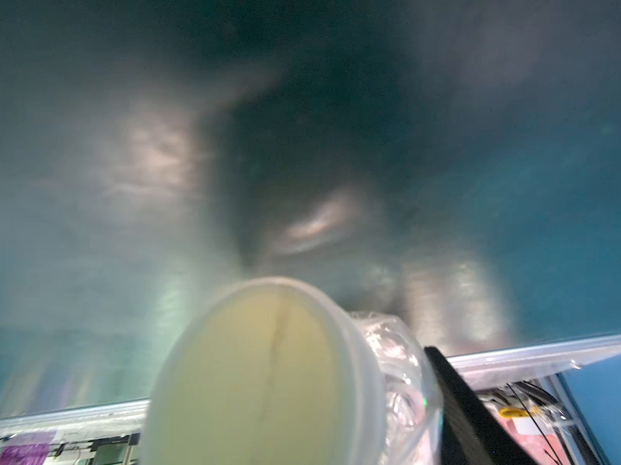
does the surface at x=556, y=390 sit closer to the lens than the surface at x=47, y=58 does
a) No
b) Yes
a) No
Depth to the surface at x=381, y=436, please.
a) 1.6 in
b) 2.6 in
b) 2.6 in
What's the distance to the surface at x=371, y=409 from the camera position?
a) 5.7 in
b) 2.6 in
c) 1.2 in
b) 2.6 in
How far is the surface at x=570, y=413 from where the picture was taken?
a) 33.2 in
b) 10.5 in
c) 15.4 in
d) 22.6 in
c) 15.4 in
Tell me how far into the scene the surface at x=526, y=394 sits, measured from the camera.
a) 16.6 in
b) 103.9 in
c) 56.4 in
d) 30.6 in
a) 16.6 in
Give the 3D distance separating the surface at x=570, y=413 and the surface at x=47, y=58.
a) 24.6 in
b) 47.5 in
a) 24.6 in
